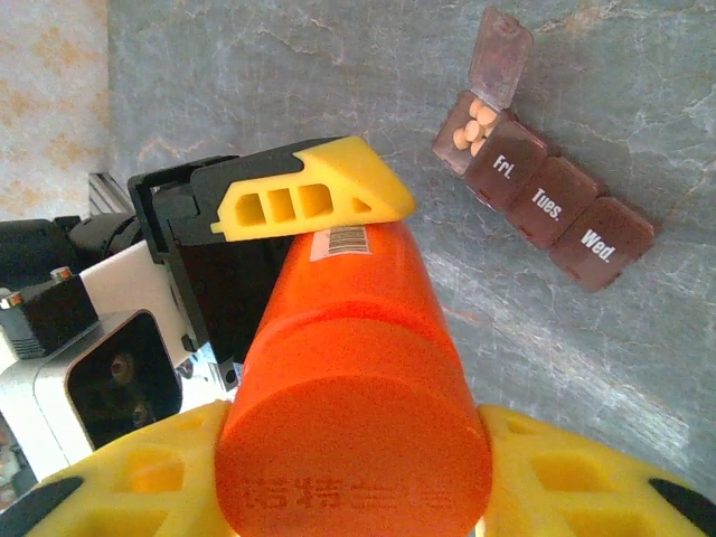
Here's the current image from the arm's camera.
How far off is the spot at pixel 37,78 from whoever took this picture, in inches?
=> 22.8 inches
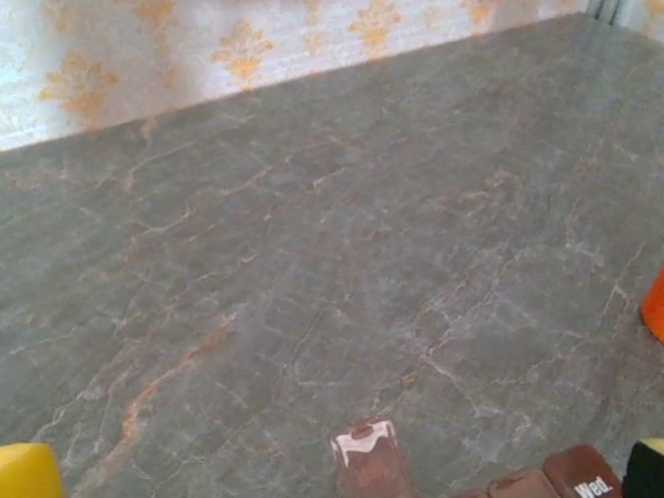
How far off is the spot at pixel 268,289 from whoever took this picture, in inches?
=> 13.8 inches
